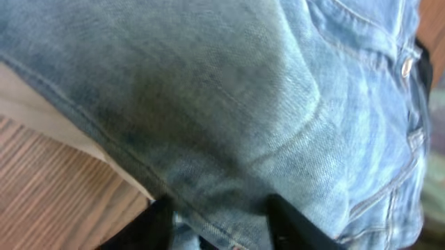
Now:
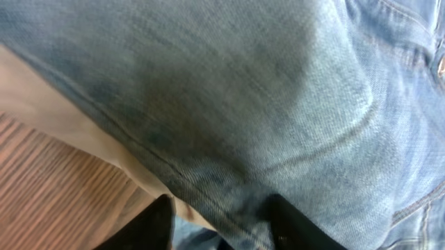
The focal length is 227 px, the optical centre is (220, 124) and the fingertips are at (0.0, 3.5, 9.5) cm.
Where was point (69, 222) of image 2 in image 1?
[57, 213]
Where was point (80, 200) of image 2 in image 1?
[68, 192]
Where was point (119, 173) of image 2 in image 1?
[105, 167]
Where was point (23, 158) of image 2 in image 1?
[12, 153]
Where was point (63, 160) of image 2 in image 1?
[51, 155]
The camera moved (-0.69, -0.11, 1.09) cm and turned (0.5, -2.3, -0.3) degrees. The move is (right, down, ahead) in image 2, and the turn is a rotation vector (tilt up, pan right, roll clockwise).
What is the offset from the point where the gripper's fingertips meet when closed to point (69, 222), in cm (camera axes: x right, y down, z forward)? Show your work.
Match in image 1: (57, 213)
Lens distortion: small
Without the rotation = (57, 213) rotated by (-0.5, 2.3, 0.3) degrees = (69, 212)
Parallax in y = 212 - 222 = -10 px
Pixels from centre = 212 - 124 = 88 px
Depth = (focal length * move down - pixels from centre * move ahead) / parallax = (227 * (-0.11) - 88 * 1.09) / (-10) = (-24.97 - 95.92) / (-10) = -120.89 / (-10) = 12.1 cm
Right of the camera ≈ -8.2 cm
Down from the camera ≈ 5.3 cm
From the fingertips = (right, down, depth) - fingertips = (-8.2, 5.3, 12.1) - (0.0, 3.5, 9.5) = (-8.2, 1.8, 2.6) cm
Is that point where the fingertips would close? no
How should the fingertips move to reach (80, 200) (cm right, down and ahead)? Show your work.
Match in image 1: (68, 192)
Lens distortion: small
Without the rotation = (68, 192) rotated by (-0.5, 2.3, 0.3) degrees = (80, 192)
Parallax in y = 192 - 200 = -8 px, too small to triangulate
Depth ≈ 13.0 cm
Right of the camera = (x - centre x) * depth / focal length = (80 - 220) * 13.0 / 227 = -8.0 cm
Down from the camera = (y - centre y) * depth / focal length = (200 - 124) * 13.0 / 227 = 4.4 cm
From the fingertips = (right, down, depth) - fingertips = (-8.0, 4.4, 13.0) - (0.0, 3.5, 9.5) = (-8.0, 0.9, 3.5) cm
Is that point where the fingertips would close? no
